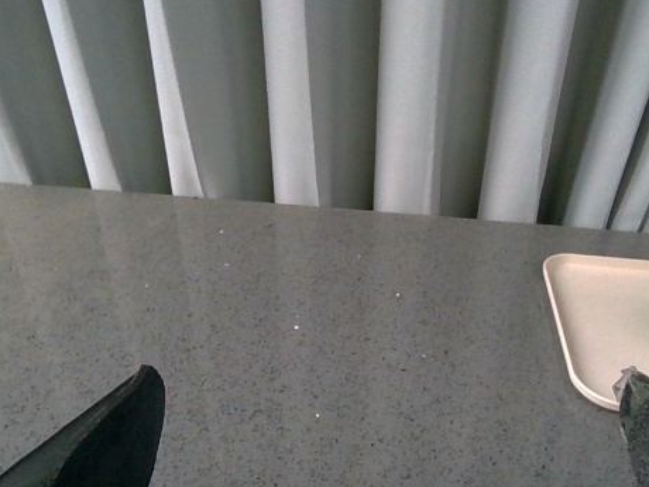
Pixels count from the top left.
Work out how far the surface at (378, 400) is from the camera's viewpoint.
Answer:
421mm
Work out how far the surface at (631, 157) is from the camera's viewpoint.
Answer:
635mm
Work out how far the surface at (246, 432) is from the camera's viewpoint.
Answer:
393mm
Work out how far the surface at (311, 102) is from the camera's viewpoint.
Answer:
638mm
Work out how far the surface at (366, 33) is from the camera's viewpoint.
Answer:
629mm
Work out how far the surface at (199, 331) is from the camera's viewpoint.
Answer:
496mm
